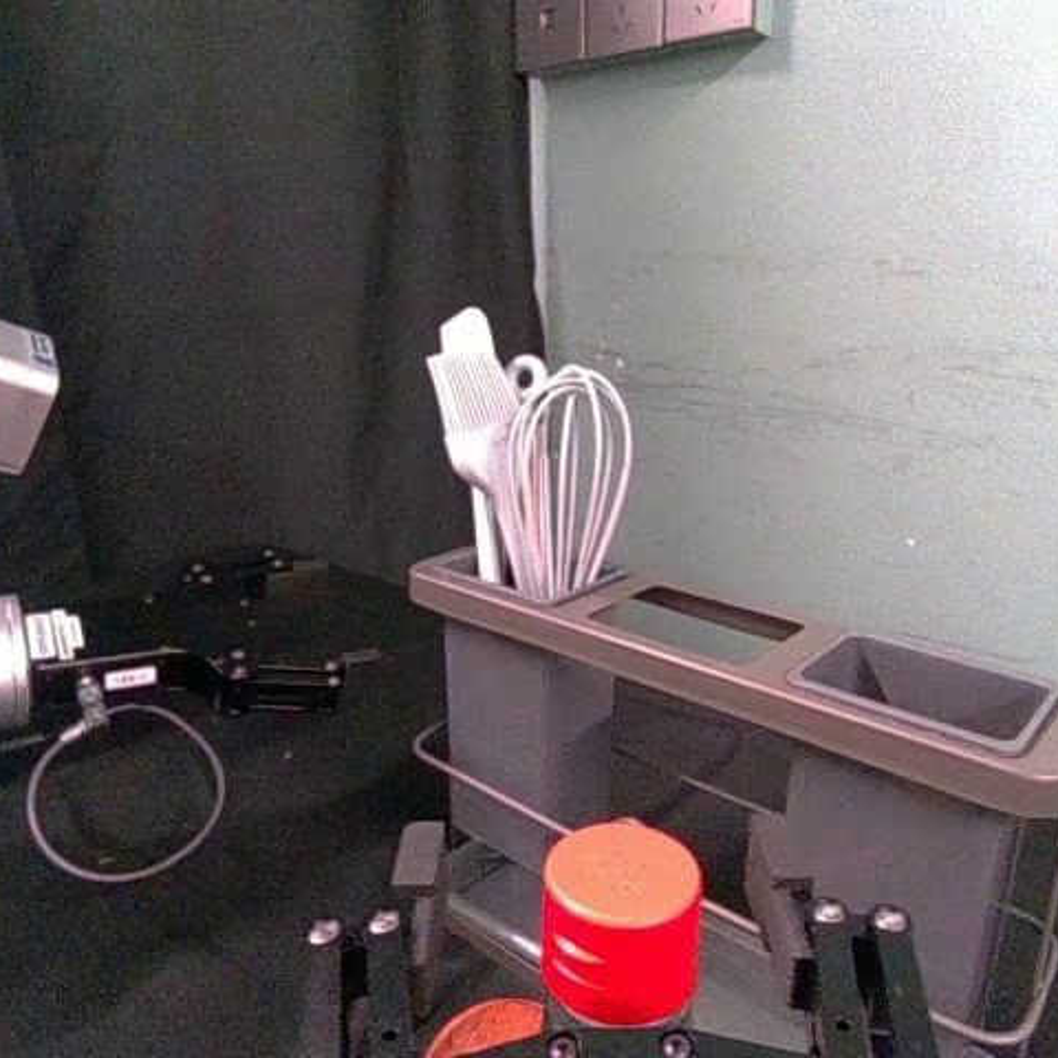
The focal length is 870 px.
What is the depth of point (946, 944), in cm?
23.8
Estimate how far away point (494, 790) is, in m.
0.350
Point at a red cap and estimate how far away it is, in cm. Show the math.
Location: (620, 880)
Opposite edges: (545, 922), (699, 922)
Apparent size = 699 - 545 = 154 px
Physical size ~ 2.7 cm
Depth = focal length * physical size / apparent size = 870 * 2.7 / 154 = 15.3 cm
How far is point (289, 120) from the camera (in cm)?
79.0
